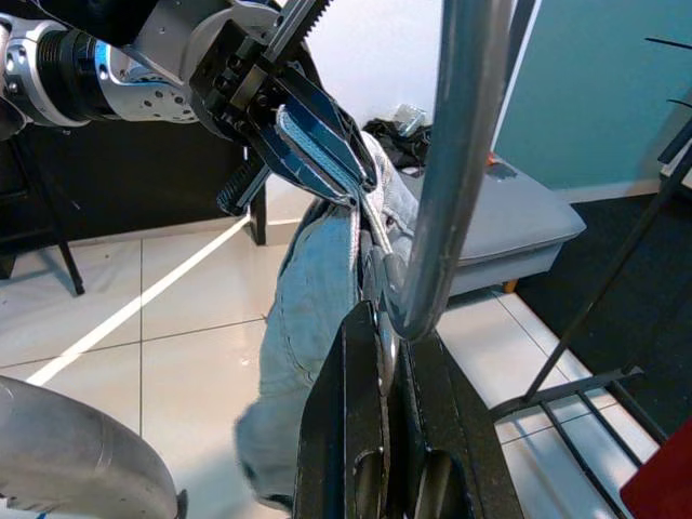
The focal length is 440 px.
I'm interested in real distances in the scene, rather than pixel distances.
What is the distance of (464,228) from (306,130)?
116 mm

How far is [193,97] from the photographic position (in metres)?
0.198

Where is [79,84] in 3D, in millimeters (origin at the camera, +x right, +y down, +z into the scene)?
(-169, -108, 278)

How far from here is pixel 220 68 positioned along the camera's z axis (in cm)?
18.8

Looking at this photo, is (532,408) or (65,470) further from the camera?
(532,408)

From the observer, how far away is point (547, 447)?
0.980 metres

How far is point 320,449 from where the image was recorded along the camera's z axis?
2.55 inches

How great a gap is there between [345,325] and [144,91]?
25.3 cm

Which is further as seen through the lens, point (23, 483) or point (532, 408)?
point (532, 408)

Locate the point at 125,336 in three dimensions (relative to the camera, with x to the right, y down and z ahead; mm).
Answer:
(-557, 210, 1109)

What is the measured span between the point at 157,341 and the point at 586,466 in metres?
1.038

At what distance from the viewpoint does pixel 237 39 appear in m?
0.185

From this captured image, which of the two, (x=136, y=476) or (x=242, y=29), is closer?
(x=242, y=29)

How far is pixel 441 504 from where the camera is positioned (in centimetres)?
6.6

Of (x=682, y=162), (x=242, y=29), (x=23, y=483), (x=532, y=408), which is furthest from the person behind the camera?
(x=532, y=408)

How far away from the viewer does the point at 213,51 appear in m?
0.188

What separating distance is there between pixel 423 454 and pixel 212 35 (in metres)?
0.186

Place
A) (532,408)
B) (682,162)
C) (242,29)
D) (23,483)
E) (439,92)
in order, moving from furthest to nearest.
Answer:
(532,408) > (682,162) > (23,483) > (242,29) > (439,92)

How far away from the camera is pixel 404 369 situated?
0.076 metres

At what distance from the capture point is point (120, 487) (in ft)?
1.568

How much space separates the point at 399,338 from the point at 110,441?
50.0 centimetres

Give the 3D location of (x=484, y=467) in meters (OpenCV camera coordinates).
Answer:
(0.020, 0.031, 0.064)

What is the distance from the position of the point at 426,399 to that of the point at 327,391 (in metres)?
0.016
